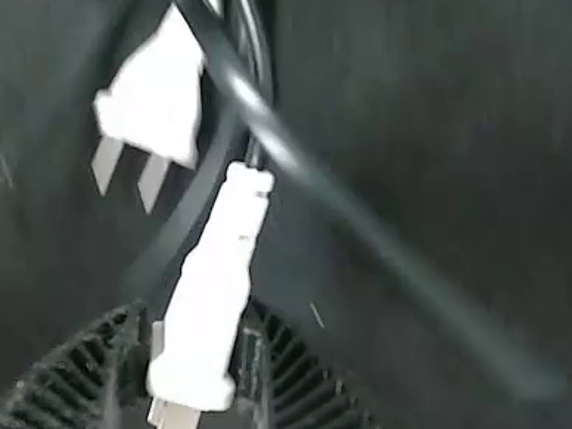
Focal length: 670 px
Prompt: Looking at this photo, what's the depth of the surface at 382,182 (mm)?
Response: 166 mm

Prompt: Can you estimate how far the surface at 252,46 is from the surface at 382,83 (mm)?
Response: 33 mm

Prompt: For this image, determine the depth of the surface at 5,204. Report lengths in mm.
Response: 171 mm

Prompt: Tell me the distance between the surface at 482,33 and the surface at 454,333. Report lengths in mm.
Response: 73 mm

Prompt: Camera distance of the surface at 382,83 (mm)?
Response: 162 mm

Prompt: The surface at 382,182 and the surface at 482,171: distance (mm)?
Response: 23 mm

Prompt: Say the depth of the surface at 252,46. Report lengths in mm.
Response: 150 mm

